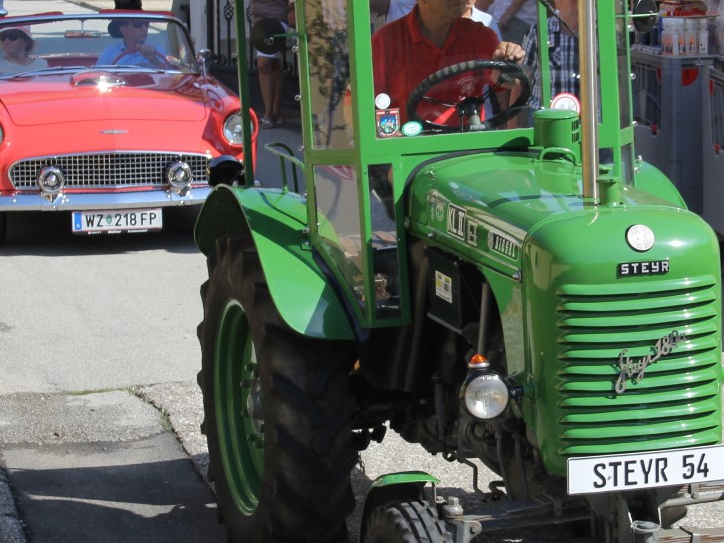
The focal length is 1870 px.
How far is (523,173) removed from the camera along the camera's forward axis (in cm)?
555

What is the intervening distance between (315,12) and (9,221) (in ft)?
23.7

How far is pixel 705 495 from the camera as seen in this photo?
5.22 meters

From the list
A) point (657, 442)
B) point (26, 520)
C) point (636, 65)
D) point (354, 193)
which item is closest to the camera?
point (657, 442)

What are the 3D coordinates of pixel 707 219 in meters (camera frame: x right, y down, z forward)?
(2.06, -0.31, 11.03)

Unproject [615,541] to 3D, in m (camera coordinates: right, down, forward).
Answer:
(0.70, 0.74, 5.11)

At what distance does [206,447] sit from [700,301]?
3.43 metres

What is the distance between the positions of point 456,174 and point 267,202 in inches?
46.0

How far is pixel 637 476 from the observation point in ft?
16.3

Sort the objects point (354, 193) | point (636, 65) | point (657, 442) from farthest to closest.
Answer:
point (636, 65) → point (354, 193) → point (657, 442)

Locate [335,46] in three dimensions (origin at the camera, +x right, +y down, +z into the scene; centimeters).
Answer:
(-8, -70, 585)

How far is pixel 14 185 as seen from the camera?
11.4 metres

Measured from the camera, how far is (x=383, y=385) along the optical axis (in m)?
6.16

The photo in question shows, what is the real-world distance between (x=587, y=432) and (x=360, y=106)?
134 cm

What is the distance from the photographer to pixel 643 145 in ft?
37.6

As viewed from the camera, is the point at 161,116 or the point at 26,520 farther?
the point at 161,116

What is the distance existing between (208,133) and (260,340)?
5.69 m

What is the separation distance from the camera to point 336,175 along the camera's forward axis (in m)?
6.03

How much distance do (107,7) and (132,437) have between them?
18.9m

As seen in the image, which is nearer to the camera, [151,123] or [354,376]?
[354,376]

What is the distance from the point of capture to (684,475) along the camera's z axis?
5.02m

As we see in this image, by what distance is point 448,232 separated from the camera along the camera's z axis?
5.59 metres

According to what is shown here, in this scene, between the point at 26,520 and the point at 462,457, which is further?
the point at 26,520
